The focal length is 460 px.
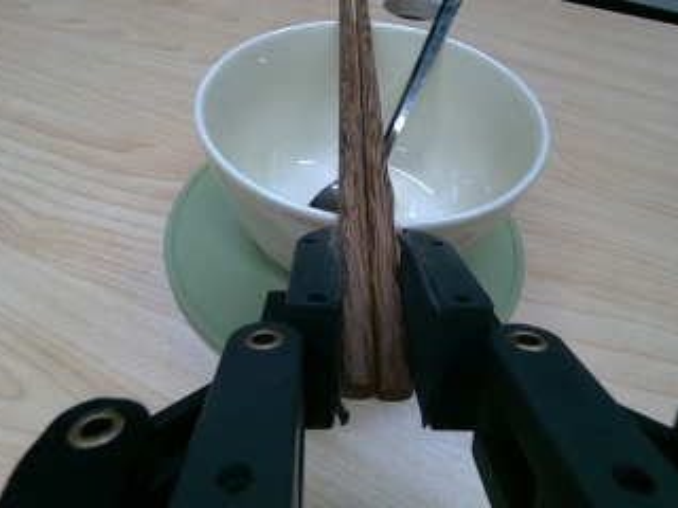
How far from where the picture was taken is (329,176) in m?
0.218

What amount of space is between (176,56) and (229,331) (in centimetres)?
22.3

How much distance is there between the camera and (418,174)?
21.7 cm

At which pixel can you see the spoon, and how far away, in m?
[424, 64], 0.191 m

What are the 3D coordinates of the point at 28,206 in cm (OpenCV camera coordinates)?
(-14.6, -2.2, 21.3)

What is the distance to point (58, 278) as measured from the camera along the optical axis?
0.618ft

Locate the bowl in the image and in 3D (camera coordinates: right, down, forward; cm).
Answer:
(477, 117), at (5.8, -5.7, 19.2)

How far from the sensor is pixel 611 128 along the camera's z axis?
284 mm

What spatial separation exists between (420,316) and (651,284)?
175 millimetres

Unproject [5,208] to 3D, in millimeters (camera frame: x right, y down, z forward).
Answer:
(-156, -21, 211)

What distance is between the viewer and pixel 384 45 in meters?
0.201

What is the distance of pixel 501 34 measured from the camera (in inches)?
14.04

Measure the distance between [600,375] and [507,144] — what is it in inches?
3.73

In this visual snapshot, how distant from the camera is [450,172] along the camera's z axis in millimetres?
208

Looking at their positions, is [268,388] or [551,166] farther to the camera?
[551,166]

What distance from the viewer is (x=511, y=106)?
174 mm

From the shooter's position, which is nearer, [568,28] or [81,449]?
[81,449]

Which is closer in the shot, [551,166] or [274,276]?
[274,276]
